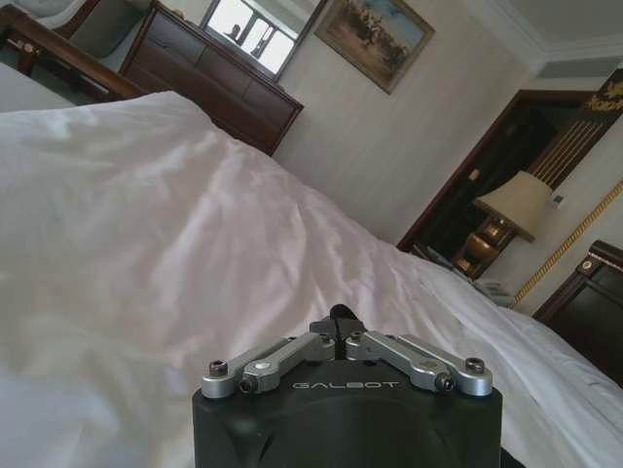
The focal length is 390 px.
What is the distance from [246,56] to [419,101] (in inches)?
58.93

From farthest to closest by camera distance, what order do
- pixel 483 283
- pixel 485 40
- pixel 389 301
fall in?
pixel 485 40 → pixel 483 283 → pixel 389 301

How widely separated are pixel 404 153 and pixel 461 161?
57.3cm

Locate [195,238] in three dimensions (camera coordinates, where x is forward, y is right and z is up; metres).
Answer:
(0.489, -0.151, 0.001)

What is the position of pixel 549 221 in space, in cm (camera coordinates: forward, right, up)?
(239.7, 148.2, 10.7)

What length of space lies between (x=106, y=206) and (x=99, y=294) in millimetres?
139

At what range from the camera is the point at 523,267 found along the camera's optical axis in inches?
93.98

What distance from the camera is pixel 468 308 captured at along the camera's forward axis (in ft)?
3.88

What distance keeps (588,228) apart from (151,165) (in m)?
2.38

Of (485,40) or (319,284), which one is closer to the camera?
(319,284)

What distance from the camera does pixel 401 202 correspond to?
143.63 inches

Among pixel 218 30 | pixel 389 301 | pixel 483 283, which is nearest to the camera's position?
pixel 389 301

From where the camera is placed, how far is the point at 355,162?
11.316 feet

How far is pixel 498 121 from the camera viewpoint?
3367 millimetres

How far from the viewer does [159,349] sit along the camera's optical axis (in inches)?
11.87

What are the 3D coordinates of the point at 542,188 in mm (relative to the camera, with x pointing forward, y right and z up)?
(2272, 1364, 298)

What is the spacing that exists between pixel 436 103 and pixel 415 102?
7.81 inches

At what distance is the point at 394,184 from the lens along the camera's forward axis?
11.736 ft

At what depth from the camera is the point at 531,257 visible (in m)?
2.38

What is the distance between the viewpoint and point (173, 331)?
333 millimetres

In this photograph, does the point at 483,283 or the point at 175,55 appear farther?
the point at 175,55

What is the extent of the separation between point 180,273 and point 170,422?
0.613 ft
